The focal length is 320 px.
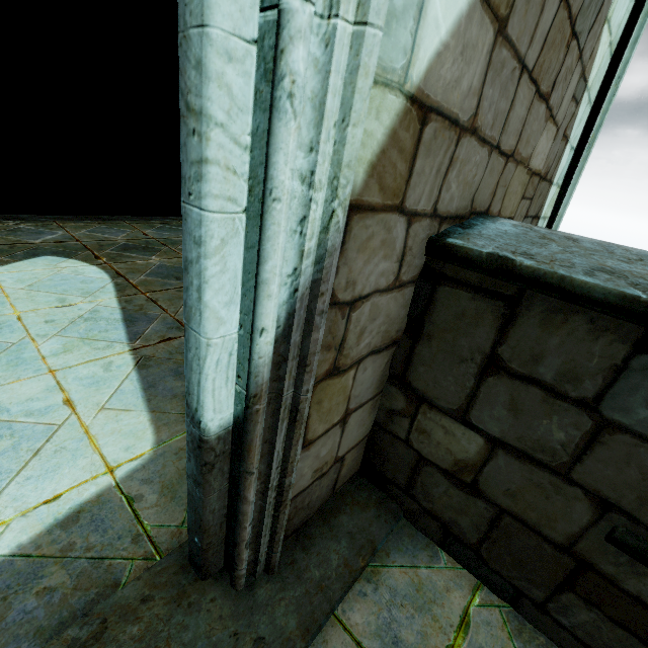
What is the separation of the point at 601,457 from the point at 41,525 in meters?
2.56

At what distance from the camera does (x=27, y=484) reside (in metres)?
1.78

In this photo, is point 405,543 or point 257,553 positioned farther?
point 405,543

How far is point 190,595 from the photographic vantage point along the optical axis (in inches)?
56.2

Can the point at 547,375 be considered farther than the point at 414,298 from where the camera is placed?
No

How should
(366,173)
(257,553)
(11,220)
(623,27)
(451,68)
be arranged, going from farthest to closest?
(11,220) → (623,27) → (257,553) → (451,68) → (366,173)

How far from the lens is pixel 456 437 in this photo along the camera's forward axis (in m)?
1.64

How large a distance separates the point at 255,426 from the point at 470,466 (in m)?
1.18

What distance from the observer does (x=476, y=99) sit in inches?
49.1

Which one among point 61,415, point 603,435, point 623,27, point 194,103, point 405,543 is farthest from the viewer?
point 623,27

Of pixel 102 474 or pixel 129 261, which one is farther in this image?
pixel 129 261

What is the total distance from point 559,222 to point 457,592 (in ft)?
12.9

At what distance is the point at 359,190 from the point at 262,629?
1.77 meters

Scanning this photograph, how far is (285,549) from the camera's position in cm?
167

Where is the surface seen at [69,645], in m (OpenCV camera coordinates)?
(-0.97, 1.22, 1.23)

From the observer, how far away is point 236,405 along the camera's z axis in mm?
1105

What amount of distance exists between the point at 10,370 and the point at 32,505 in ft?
4.51

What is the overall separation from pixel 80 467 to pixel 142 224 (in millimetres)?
6454

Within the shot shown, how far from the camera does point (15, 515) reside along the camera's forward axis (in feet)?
5.37

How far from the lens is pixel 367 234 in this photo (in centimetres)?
107

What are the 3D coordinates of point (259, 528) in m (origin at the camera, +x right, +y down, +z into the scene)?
(-0.27, 0.86, 1.37)

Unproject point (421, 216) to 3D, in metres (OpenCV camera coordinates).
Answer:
(0.40, -0.44, 1.32)

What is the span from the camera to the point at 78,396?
7.89 feet
